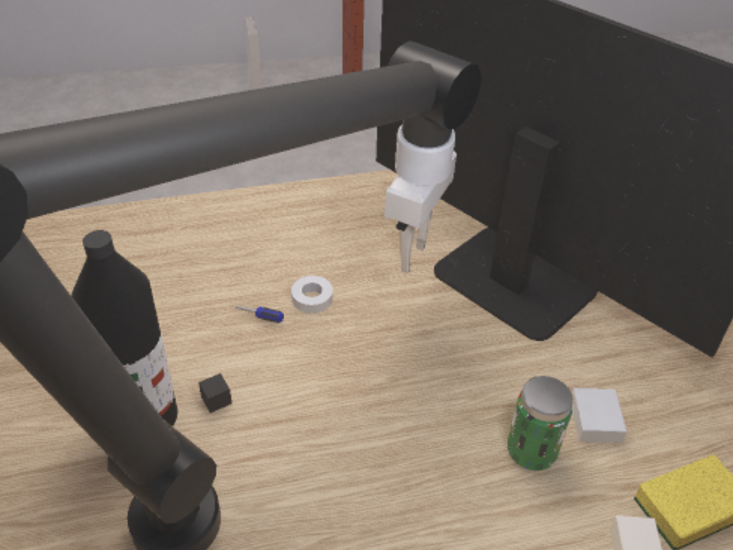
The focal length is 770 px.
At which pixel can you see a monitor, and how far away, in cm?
(598, 155), 99.5 cm

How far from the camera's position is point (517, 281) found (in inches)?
46.61

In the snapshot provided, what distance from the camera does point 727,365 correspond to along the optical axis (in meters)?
1.121

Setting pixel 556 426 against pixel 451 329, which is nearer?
pixel 556 426

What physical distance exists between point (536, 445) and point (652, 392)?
0.238 meters

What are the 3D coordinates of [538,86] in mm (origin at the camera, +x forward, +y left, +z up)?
(1008, -226, 248)

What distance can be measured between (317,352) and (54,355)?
1.826 feet

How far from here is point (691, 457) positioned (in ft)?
3.304

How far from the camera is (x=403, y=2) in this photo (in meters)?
1.105

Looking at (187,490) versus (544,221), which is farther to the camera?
(544,221)

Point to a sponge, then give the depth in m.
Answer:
(694, 502), 0.924 m

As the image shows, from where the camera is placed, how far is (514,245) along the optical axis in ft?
3.772

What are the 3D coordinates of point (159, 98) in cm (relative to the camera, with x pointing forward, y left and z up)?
(279.8, 76.3, 65.2)

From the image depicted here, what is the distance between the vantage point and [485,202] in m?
1.186

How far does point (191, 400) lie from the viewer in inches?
41.26

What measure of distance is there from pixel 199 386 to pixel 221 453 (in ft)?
0.375

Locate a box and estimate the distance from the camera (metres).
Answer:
(598, 415), 1.019 metres

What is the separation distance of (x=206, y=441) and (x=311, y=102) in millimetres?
504

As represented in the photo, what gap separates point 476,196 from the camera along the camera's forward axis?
119.4 cm

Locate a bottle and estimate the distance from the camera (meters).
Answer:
[125,319], 0.846 meters

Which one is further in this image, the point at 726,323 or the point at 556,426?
the point at 726,323
